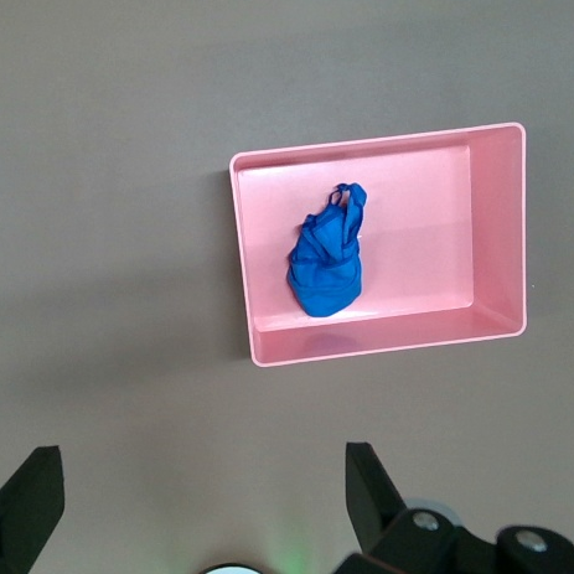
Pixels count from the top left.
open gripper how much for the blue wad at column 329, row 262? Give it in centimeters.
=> approx. 7.9 centimeters
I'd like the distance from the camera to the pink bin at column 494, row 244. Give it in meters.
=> approx. 0.579 meters
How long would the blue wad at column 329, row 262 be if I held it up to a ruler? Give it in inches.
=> approx. 6.1 inches
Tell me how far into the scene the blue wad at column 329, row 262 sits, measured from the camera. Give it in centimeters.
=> approx. 59.2 centimeters
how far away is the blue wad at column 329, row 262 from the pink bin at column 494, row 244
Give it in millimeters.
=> approx. 200 millimeters
